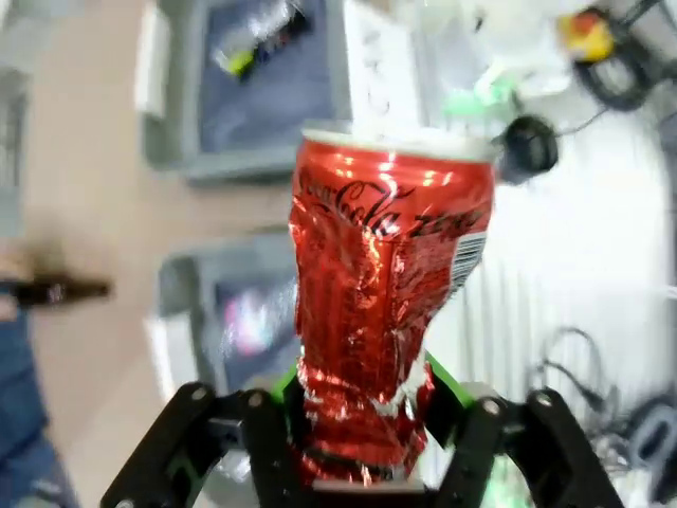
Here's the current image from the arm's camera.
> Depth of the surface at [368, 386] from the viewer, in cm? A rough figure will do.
10 centimeters.
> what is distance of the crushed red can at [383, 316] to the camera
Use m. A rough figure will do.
0.10 meters.
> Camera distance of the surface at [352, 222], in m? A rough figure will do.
0.09 meters.
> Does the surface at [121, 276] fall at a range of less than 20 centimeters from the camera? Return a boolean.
False
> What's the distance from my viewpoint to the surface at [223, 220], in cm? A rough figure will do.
44 centimeters.
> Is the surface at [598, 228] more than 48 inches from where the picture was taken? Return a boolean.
False
